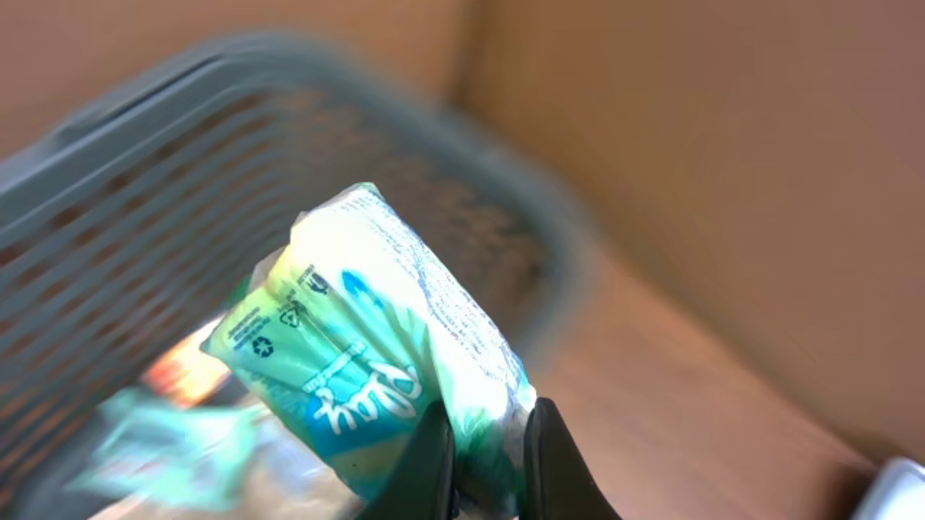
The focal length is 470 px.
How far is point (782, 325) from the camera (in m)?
0.57
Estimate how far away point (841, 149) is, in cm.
41.4
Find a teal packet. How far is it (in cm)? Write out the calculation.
Location: (357, 338)
Endpoints: (321, 458), (471, 298)
Span in pixels = √((471 − 321)² + (458 − 298)²) = 219 px
Actual span ≈ 4.3 cm
Depth = focal length × actual span ÷ span in pixels = 470 × 4.3 ÷ 219 = 9.2 cm
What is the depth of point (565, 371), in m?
0.54
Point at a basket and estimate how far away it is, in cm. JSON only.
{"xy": [155, 195], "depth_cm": 31.4}
